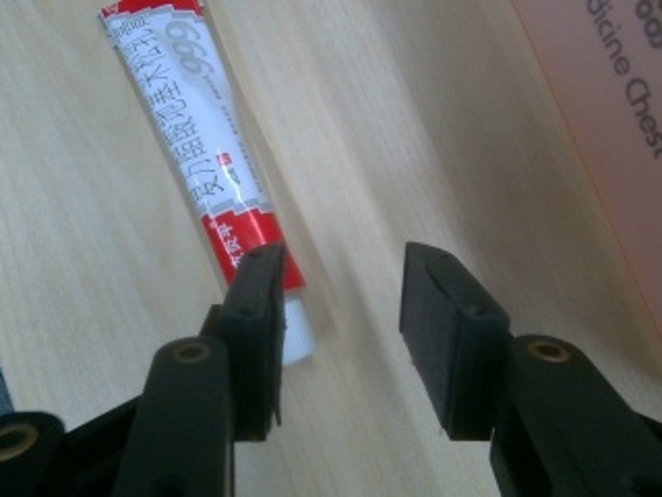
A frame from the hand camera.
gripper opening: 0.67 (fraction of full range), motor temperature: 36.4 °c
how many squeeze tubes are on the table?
there's just one.
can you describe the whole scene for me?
a pale wood-grain surface fills most of the view, with a red and white tube with a white cap lying on the left. a pinkish panel with dark lettering sits at the upper right. two black gripper jaws reach in from the bottom, and the left one overlaps the tube's lower end.
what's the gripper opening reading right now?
0.67 of full range
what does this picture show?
a red and white squeeze tube lies on a light wood surface in front of a black gripper's open jaws.
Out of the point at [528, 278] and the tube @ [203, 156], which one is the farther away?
point at [528, 278]
